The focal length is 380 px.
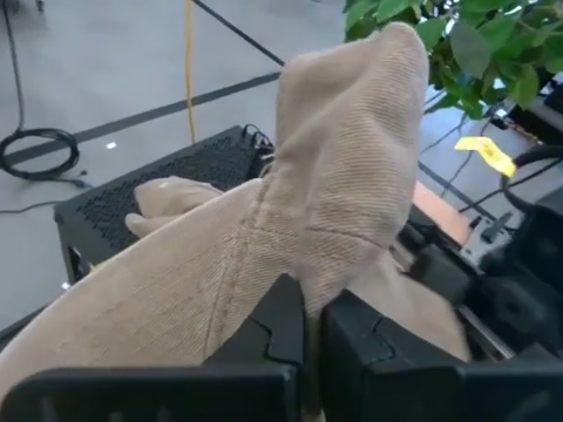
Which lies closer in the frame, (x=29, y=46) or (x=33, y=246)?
(x=33, y=246)

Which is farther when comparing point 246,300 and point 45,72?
point 45,72

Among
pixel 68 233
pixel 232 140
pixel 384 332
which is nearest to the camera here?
pixel 384 332

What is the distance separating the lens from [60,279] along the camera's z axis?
4.018 ft

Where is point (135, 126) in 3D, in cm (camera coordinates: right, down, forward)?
(-71.9, -41.8, 183.6)

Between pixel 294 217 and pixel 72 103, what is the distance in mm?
2061

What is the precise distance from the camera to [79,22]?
2.302 metres

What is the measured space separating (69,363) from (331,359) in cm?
7.8

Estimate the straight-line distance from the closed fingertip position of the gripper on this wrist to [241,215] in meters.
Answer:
0.026

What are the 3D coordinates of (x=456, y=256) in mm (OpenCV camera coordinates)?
(95, 24, 209)

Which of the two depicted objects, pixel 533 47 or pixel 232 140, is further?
pixel 232 140

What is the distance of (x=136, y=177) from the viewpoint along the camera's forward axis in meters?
0.898

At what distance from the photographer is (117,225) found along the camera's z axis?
2.613 ft

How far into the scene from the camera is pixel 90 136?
1.702 meters

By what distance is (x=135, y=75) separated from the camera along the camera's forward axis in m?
2.125

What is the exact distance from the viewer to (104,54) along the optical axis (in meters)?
2.167

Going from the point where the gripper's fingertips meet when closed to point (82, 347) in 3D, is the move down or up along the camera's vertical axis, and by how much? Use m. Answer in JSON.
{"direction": "down", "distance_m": 0.020}

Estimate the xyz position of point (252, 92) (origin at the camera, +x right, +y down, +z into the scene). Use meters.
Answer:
(-0.182, -0.744, 2.376)

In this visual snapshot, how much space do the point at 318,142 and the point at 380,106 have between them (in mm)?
19

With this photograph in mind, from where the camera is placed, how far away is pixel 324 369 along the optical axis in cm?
8.4

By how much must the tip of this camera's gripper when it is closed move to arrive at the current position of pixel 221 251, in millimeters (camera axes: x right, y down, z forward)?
(-23, -8, 2)

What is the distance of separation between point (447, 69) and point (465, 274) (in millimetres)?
225

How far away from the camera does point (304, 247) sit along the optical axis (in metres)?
0.098

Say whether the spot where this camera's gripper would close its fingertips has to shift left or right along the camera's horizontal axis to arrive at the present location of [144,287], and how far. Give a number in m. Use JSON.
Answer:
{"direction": "left", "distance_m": 0.046}

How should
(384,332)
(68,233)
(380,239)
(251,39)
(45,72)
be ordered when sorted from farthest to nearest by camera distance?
(251,39) → (45,72) → (68,233) → (380,239) → (384,332)

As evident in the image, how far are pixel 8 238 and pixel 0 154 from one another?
1.028 feet
